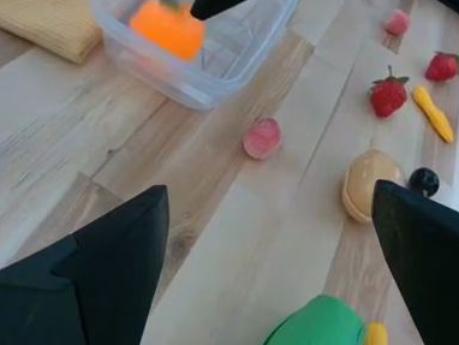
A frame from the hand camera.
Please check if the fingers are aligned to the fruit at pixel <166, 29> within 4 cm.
no
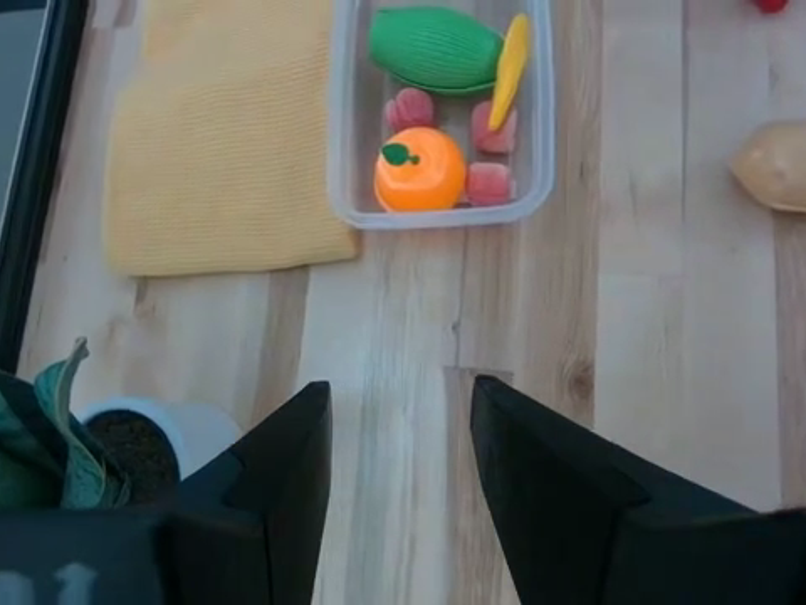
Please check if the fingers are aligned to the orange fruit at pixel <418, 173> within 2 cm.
no
